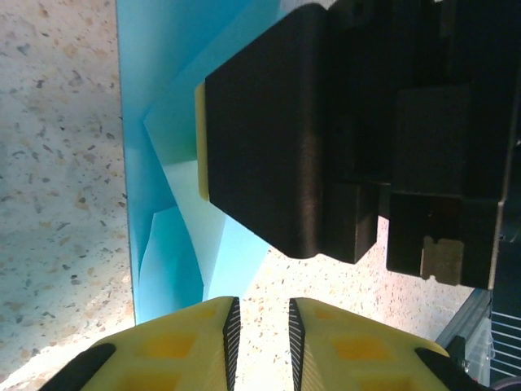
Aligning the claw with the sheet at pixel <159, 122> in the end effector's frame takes 0.041 meters left and 0.043 meters up.
